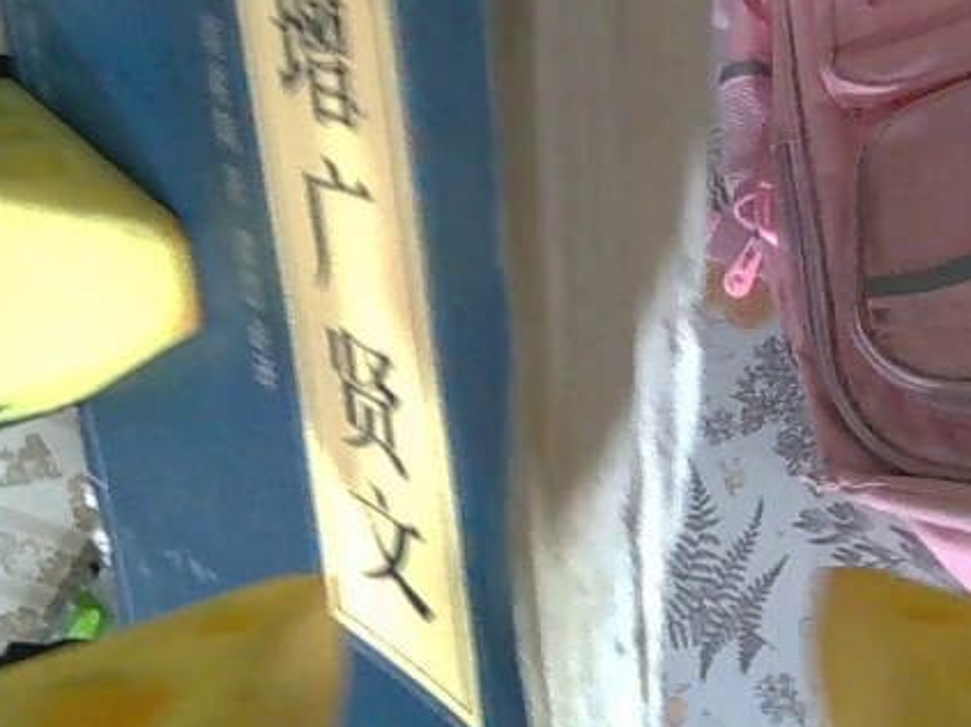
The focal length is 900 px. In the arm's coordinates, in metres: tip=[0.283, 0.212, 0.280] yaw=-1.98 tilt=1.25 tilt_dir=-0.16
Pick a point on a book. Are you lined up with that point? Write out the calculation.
Book: pixel (353, 295)
Going straight down, the gripper lands: below the image
Gap right in the image ≈ -0.006 m
Gap up in the image ≈ 0.026 m
Image right, in the arm's axes = (cos(yaw), sin(yaw)) = (cos(-1.98), sin(-1.98)) = (-0.398, -0.917)
Image up, in the arm's axes = (-sin(yaw), cos(yaw)) = (0.917, -0.398)
Move = gap right × image right + gap up × image up = -0.006 × (-0.398, -0.917) + 0.026 × (0.917, -0.398) = (0.026, -0.005) m
Target = tip + move = (0.283, 0.212) + (0.026, -0.005) = (0.309, 0.207) m
Length of the move = √(0.026² + (-0.005)²) = 0.026 m
Lined up (within 0.02 m)? 0.026 ≥ 0.02, so no
